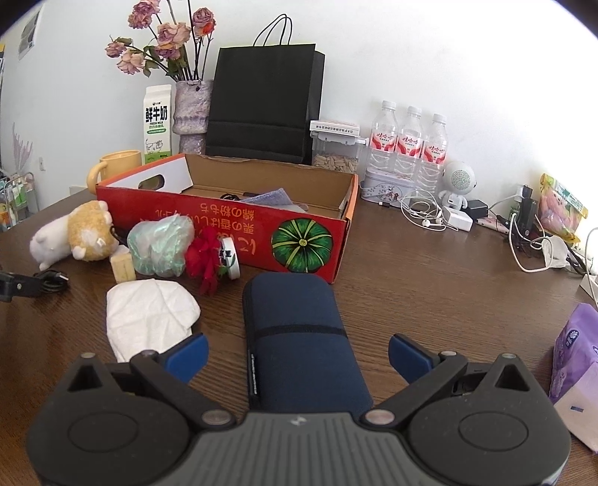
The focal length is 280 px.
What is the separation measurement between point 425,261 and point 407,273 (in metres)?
0.060

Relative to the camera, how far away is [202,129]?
603 millimetres

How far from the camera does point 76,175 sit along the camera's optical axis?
3.101 ft

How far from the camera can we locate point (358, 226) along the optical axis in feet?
1.391

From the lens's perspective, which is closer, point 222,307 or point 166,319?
point 166,319

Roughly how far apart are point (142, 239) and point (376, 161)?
0.529 metres

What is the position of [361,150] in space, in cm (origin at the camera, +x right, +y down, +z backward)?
(14.2, -27.3, -58.5)

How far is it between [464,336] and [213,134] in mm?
660

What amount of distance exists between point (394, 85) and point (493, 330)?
0.577m

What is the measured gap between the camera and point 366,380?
0.185 meters

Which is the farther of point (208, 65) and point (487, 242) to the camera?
point (208, 65)

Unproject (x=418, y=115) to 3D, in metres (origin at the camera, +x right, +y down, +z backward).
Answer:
(0.271, -0.353, -0.523)

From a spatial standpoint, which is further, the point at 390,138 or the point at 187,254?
the point at 390,138

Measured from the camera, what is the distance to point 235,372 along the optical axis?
179 millimetres

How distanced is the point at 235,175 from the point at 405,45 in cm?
51.6

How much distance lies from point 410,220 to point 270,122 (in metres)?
0.366

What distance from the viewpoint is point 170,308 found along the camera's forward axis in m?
0.203

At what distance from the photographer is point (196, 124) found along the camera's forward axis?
592mm

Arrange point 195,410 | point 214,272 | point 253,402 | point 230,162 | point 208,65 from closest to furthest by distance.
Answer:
point 195,410 → point 253,402 → point 214,272 → point 230,162 → point 208,65

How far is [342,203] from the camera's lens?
453mm

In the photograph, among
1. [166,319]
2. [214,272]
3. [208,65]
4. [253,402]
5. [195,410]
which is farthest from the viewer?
[208,65]

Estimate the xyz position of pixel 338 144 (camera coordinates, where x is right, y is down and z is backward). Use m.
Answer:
(0.080, -0.258, -0.529)

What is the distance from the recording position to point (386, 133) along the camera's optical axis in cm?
55.4
